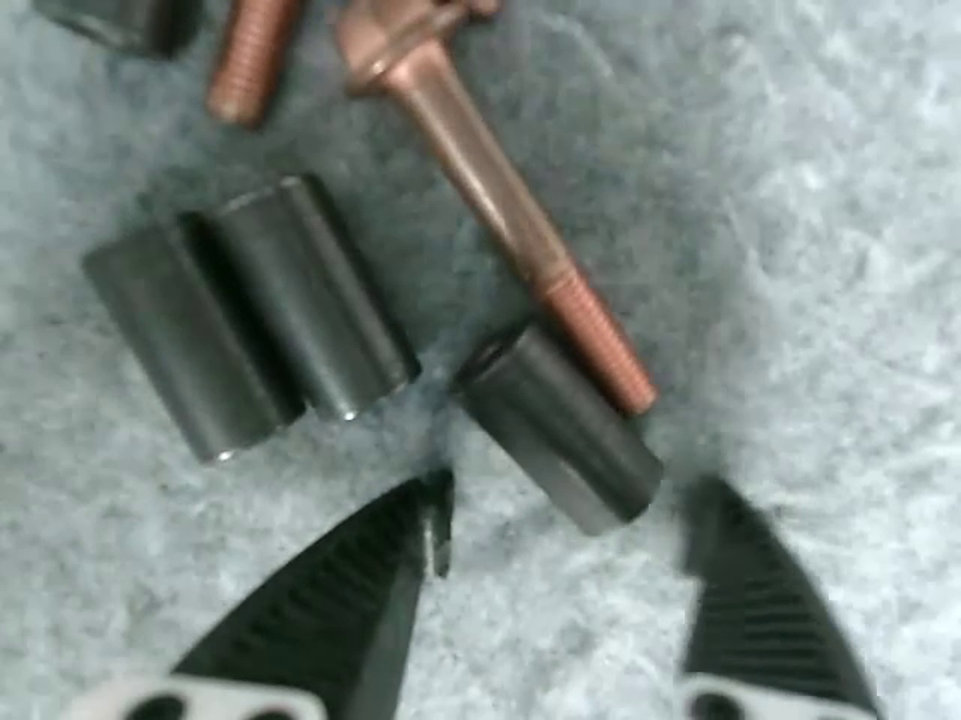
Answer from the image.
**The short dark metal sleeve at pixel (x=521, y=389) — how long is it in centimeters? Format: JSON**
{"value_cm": 3.6}

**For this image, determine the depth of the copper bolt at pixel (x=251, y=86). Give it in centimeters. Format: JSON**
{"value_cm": 9.5}

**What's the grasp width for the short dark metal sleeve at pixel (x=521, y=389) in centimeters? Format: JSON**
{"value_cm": 1.7}

